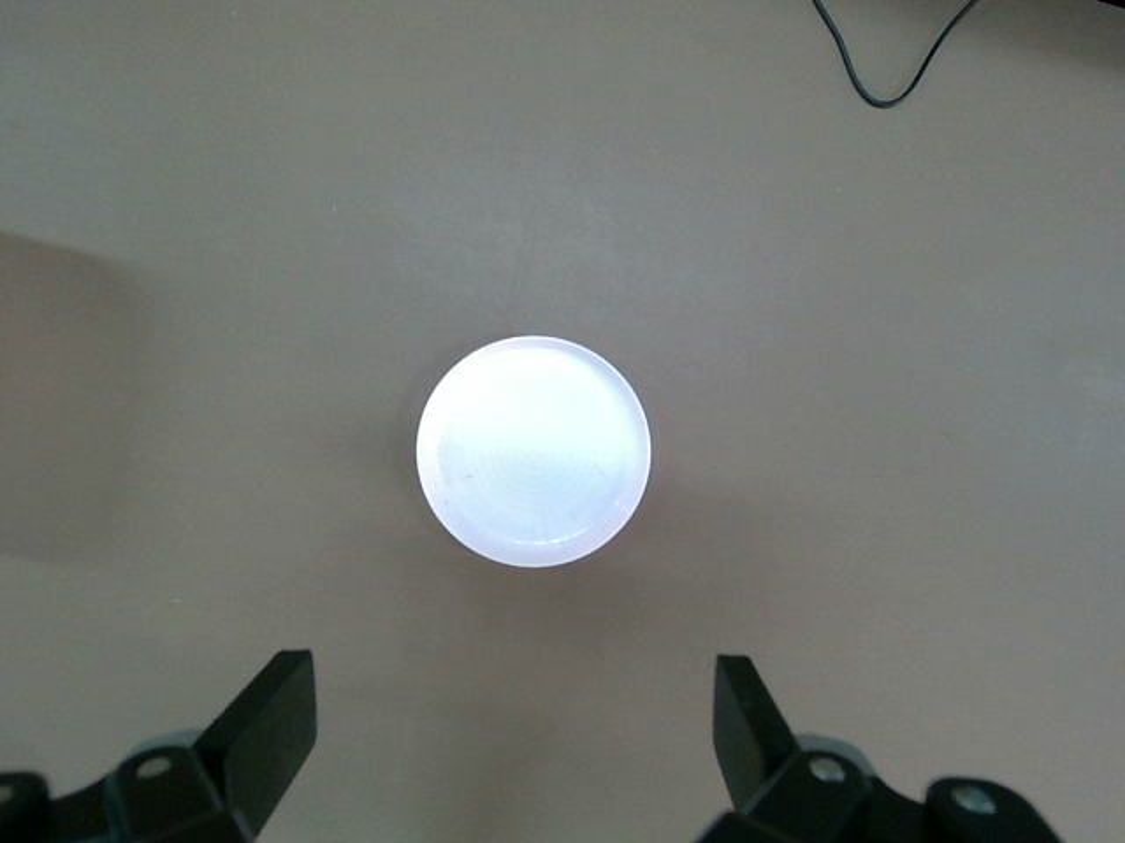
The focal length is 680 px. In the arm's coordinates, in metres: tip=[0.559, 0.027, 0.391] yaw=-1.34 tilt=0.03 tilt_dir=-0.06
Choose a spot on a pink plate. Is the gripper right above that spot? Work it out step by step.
Pink plate: pixel (531, 452)
Where the gripper would land: (545, 455)
Gap right in the image ≈ -0.011 m
Gap up in the image ≈ 0.003 m
Image right, in the arm's axes = (cos(yaw), sin(yaw)) = (cos(-1.34), sin(-1.34)) = (0.229, -0.973)
Image up, in the arm's axes = (-sin(yaw), cos(yaw)) = (0.973, 0.229)
Move = gap right × image right + gap up × image up = -0.011 × (0.229, -0.973) + 0.003 × (0.973, 0.229) = (0.000, 0.011) m
New position = tip + move = (0.559, 0.027) + (0.000, 0.011) = (0.559, 0.038) m
Length of the move = √(0.000² + 0.011²) = 0.011 m
Lined up (within 0.02 m)? 0.011 < 0.02, so yes
